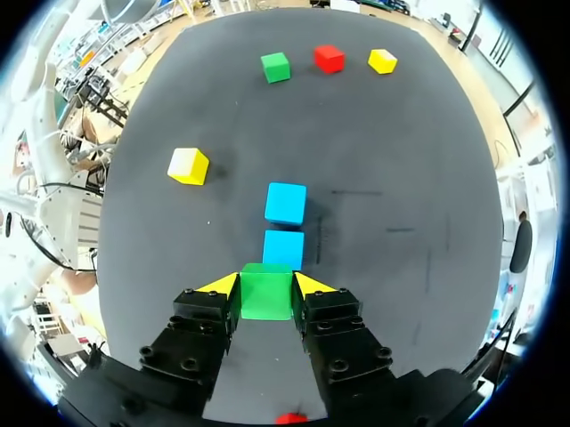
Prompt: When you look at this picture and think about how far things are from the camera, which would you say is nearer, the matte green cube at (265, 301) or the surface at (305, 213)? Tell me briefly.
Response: Looks like the matte green cube at (265, 301).

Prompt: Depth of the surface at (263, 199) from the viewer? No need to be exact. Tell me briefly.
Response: It's 182 millimetres away.

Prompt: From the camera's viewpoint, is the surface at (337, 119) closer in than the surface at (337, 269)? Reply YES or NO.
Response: NO

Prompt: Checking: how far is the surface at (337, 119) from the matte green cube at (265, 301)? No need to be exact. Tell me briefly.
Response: Just about 194 millimetres.

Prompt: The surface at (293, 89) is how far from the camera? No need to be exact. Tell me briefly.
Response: 204 millimetres.

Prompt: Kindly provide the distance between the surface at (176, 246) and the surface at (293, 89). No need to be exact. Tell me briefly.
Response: Somewhere around 235 millimetres.

